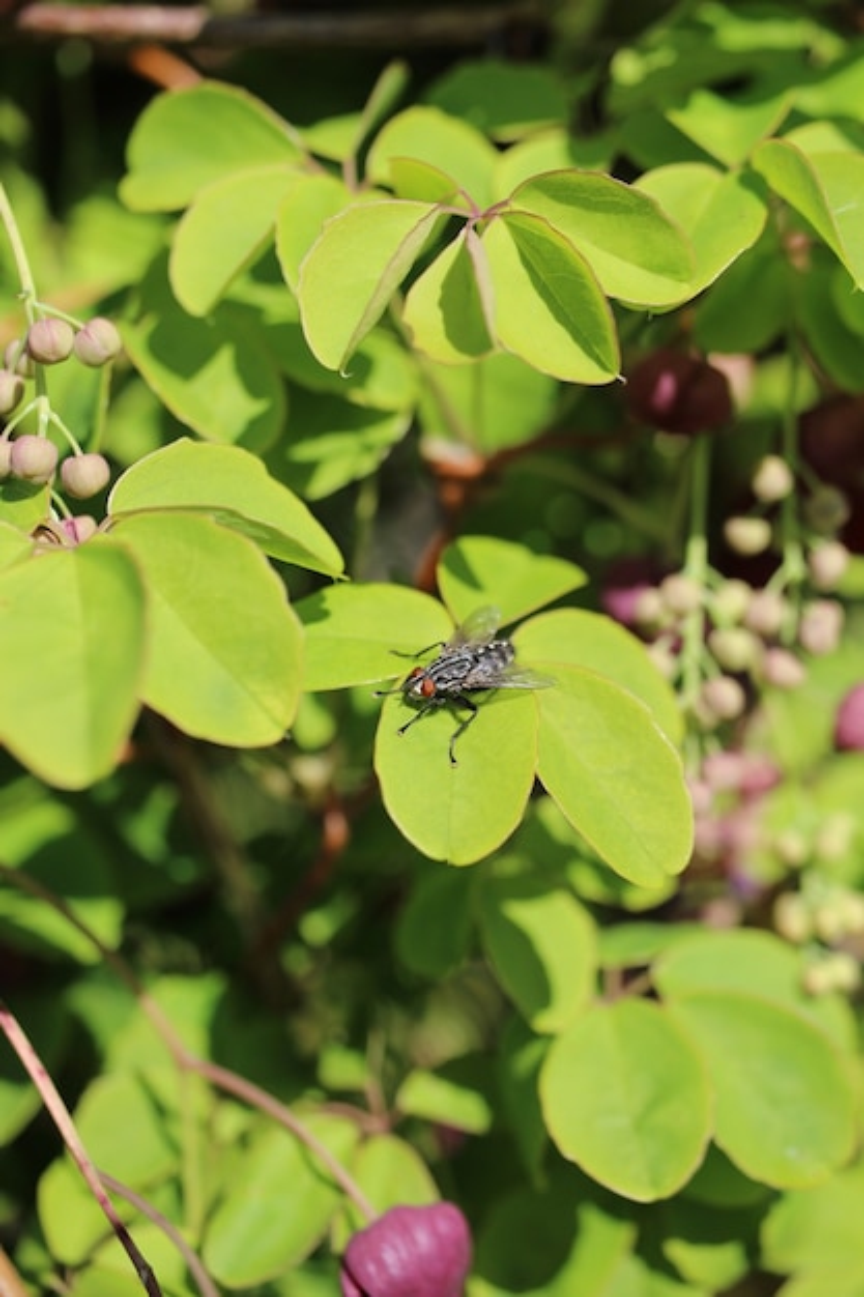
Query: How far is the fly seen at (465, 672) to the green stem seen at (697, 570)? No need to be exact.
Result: 5 cm
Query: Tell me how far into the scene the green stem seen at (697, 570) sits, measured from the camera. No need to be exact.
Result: 26 cm
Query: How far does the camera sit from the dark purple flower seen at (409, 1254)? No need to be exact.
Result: 23 cm
